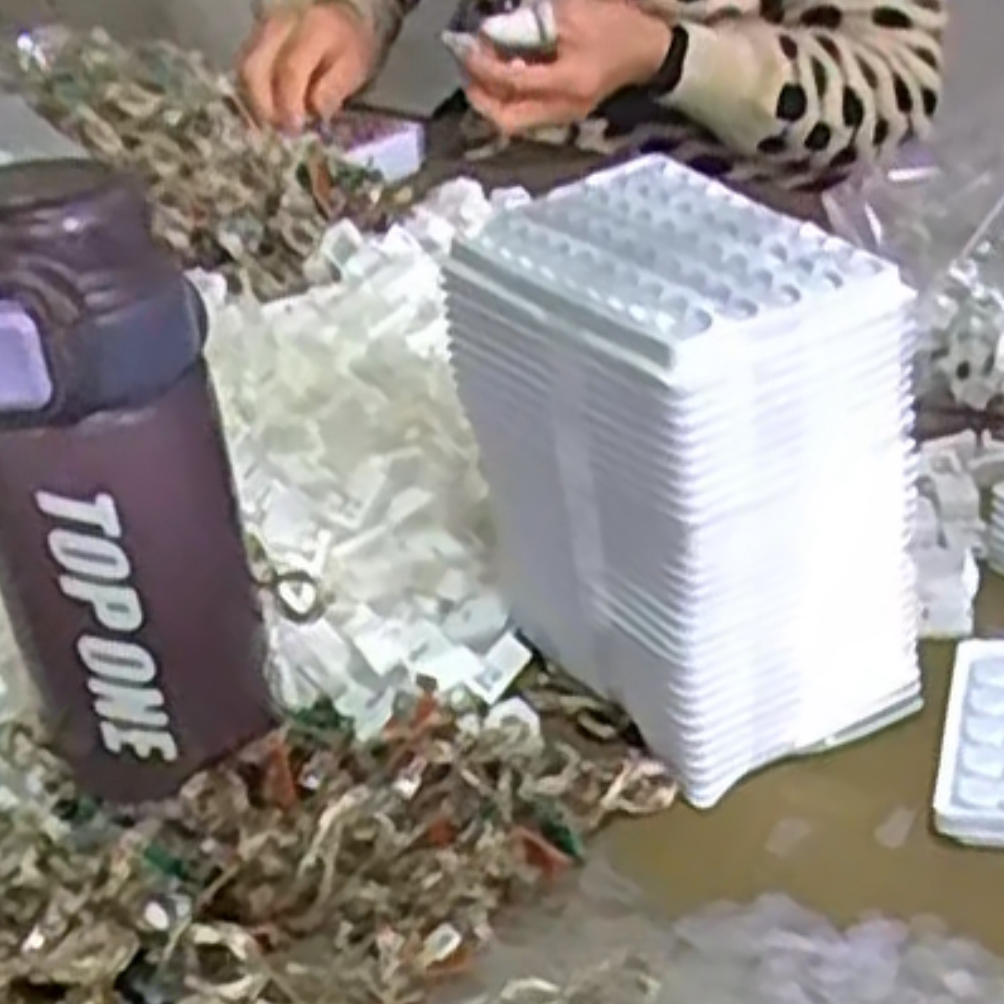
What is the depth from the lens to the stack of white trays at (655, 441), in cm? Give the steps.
Edge pixels: (688, 169), (692, 806)
Physical span parallel to the image plane ~ 20.7 cm
Span in pixels = sqrt((692 - 688)**2 + (806 - 169)**2) = 637 px
Focal length ~ 1610 px
Depth = focal length * physical span / span in pixels = 1610 * 20.7 / 637 = 52.3 cm
